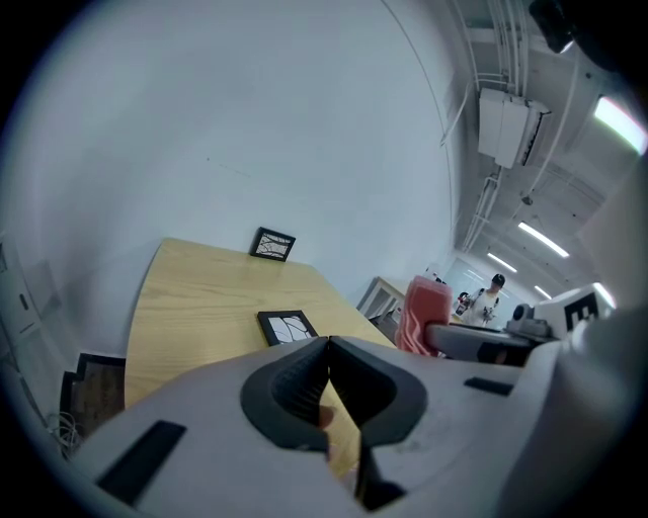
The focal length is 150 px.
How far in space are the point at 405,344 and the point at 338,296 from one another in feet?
1.446

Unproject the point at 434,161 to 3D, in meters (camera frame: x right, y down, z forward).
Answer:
(0.893, -0.799, 0.957)

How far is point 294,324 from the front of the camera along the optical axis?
0.309 m

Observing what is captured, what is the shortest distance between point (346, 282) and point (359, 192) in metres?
0.574

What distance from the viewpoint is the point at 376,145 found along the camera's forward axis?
1.907 feet

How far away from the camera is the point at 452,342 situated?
0.105 meters

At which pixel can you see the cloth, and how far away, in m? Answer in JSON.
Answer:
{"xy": [422, 314], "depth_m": 0.137}

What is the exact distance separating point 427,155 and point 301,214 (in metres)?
1.067

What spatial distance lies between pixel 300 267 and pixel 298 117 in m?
0.542

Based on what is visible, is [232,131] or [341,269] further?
[341,269]

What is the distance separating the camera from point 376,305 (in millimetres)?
1559

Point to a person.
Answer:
[493,296]

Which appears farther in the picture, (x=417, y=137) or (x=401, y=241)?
(x=401, y=241)

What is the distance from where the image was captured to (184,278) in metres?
0.253

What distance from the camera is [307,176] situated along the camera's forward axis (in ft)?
1.614

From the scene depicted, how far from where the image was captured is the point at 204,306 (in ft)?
0.763

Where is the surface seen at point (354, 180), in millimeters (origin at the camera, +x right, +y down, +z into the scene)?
(131, -347, 622)

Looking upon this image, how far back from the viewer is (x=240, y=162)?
351 mm
